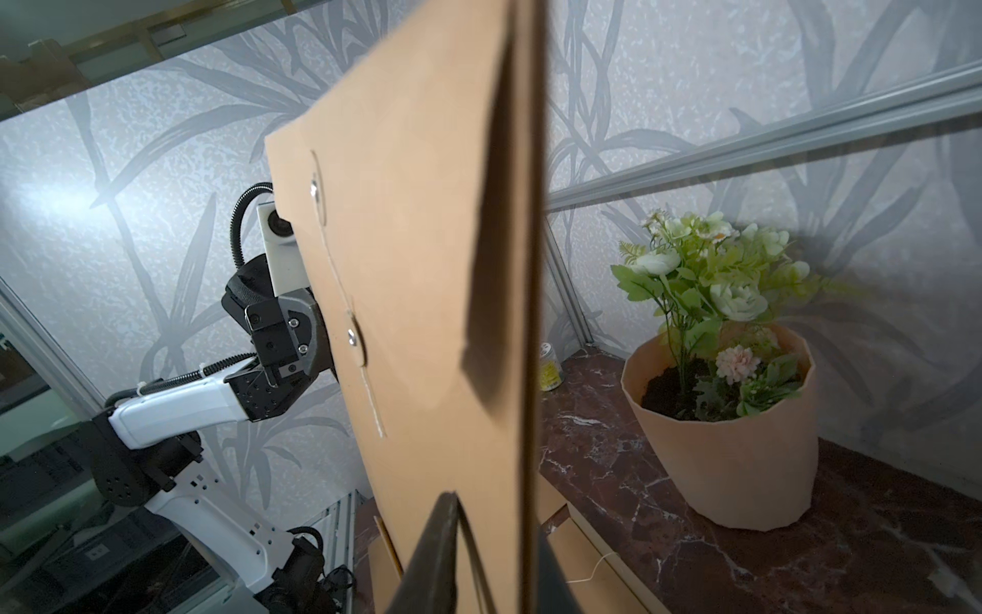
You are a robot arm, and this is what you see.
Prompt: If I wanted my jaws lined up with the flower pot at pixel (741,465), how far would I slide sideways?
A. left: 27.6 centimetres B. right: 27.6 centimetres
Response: B. right: 27.6 centimetres

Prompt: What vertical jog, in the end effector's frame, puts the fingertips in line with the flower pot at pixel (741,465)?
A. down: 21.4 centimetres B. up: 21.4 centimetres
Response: A. down: 21.4 centimetres

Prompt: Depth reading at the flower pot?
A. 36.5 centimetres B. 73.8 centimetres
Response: A. 36.5 centimetres

